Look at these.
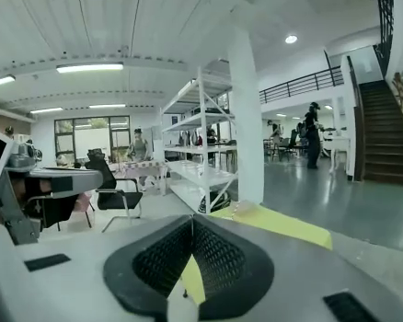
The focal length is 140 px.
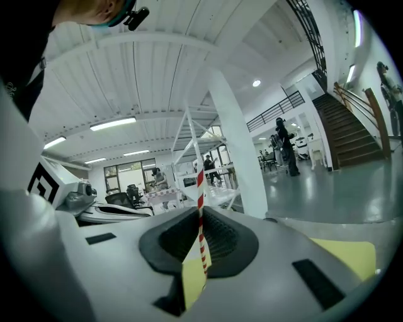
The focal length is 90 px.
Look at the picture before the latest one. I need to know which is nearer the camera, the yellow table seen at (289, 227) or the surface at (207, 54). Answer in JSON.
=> {"estimate": "yellow table seen at (289, 227)"}
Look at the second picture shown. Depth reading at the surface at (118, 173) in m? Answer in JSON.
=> {"estimate_m": 4.46}
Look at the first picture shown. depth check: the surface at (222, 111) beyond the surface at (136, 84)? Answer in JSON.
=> {"estimate": false}
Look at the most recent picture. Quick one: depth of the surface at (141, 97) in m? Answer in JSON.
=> {"estimate_m": 1.70}
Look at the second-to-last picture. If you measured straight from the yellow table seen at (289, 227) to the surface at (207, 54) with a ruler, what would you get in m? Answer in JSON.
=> {"estimate_m": 2.54}
